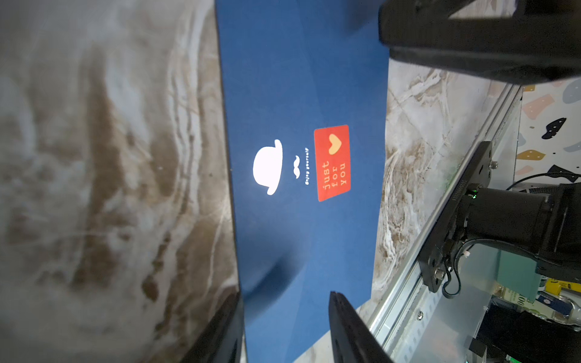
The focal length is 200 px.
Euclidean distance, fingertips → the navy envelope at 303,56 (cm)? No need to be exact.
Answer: about 11 cm
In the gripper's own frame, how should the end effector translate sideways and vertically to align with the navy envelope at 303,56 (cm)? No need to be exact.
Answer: right: 1 cm, up: 10 cm
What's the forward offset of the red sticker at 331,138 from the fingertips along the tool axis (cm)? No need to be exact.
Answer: about 5 cm
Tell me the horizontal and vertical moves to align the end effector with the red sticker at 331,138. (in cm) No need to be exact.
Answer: right: 2 cm, up: 6 cm
